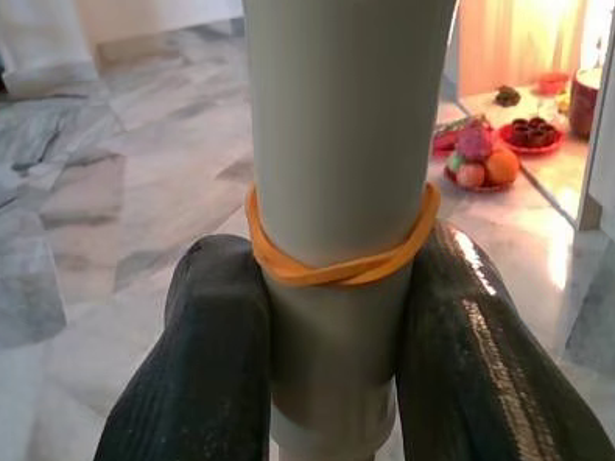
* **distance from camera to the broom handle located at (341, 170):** 6.7 cm
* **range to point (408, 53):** 6.2 cm
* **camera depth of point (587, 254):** 122.5 cm
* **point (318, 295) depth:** 7.7 cm
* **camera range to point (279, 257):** 7.6 cm
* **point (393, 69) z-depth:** 6.2 cm
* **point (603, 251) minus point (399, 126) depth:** 116.0 cm
